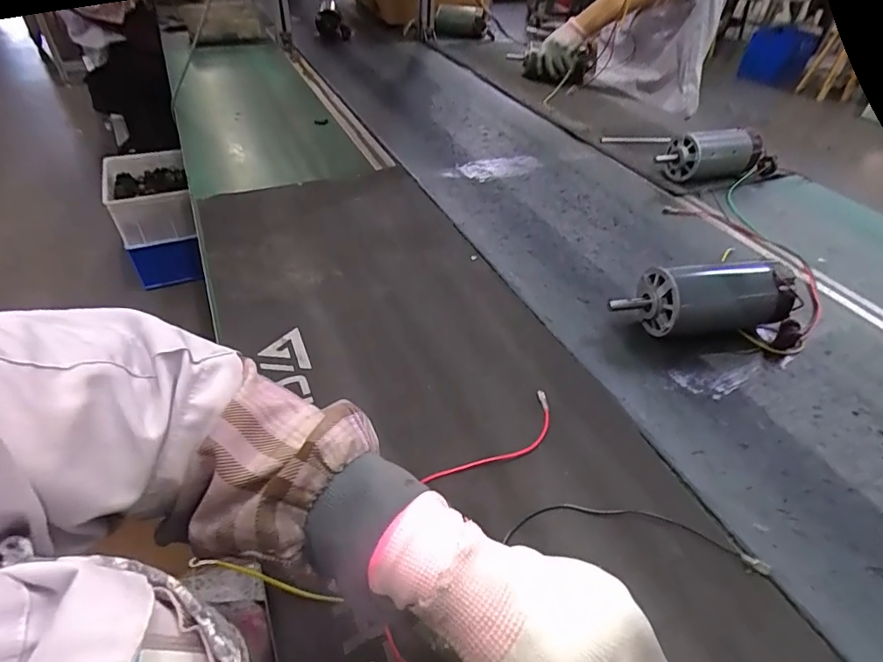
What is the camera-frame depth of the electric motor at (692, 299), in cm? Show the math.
Opposite edges: (608, 308), (798, 295)
Real size parallel to the image plane ~ 22.4 cm
Size in pixels = sqrt((798 - 608)**2 + (308 - 295)**2) = 190 px
Focal length ~ 490 px
Distance from the camera = focal length * real size / size in pixels = 490 * 22.4 / 190 = 57.8 cm
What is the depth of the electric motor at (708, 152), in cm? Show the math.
Opposite edges: (653, 160), (764, 149)
Real size parallel to the image plane ~ 20.7 cm
Size in pixels = sqrt((764 - 653)**2 + (160 - 149)**2) = 112 px
Distance from the camera = focal length * real size / size in pixels = 490 * 20.7 / 112 = 90.6 cm
